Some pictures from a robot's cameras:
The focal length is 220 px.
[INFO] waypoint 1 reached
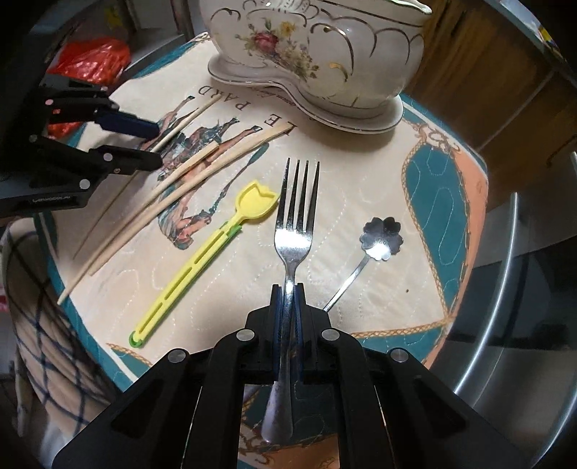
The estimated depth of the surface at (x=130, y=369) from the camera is 0.106 metres.
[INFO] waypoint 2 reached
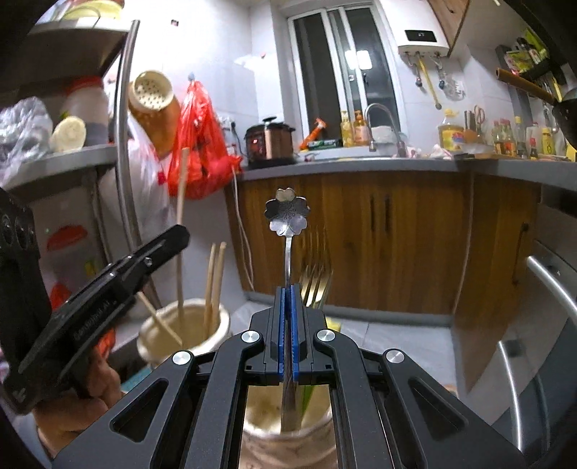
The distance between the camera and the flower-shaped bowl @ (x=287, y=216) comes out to 0.132 metres.
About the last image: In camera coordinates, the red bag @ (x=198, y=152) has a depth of 0.867 metres.
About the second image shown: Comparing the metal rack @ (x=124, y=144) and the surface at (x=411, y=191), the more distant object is the surface at (x=411, y=191).
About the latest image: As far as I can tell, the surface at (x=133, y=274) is 0.092 metres from the camera.
